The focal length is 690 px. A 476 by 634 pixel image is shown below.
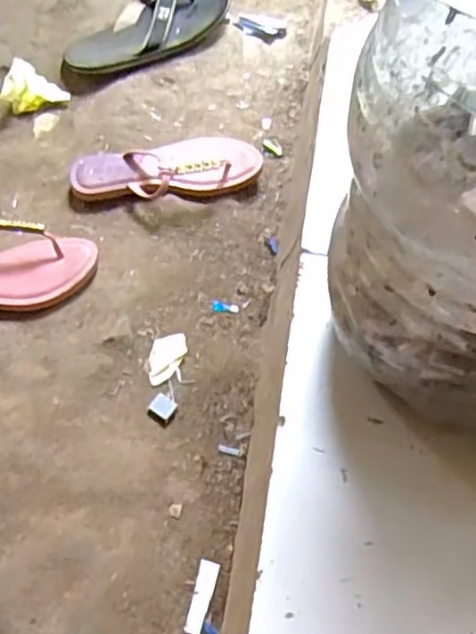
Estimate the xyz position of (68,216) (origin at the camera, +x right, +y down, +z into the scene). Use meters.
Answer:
(-0.201, -0.119, 0.809)

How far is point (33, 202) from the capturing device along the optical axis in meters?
0.821

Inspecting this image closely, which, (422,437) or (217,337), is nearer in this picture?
(422,437)

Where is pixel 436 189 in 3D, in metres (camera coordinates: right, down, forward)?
(0.105, -0.068, 0.367)

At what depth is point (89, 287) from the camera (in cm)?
75.0

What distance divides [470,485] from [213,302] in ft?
1.098

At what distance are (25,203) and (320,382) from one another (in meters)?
0.439

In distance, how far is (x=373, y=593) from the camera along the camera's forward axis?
0.504m

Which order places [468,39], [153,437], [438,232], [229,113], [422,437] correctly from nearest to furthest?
1. [468,39]
2. [438,232]
3. [422,437]
4. [153,437]
5. [229,113]

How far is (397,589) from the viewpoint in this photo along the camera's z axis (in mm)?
506

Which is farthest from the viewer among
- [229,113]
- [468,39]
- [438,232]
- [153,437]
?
[229,113]

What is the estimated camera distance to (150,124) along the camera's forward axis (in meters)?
0.878

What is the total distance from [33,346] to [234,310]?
0.718 feet

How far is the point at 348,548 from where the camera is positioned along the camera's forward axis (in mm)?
520

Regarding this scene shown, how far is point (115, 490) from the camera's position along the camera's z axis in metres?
0.650

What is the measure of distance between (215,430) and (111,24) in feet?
2.015

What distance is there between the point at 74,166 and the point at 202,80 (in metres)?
0.227

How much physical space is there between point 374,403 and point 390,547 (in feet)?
0.393

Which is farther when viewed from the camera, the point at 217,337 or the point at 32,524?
the point at 217,337

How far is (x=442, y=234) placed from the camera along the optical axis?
15.02 inches

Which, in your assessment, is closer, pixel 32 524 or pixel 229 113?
pixel 32 524

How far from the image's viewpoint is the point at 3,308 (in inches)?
29.10

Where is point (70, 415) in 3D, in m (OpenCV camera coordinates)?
(-0.166, 0.097, 0.681)
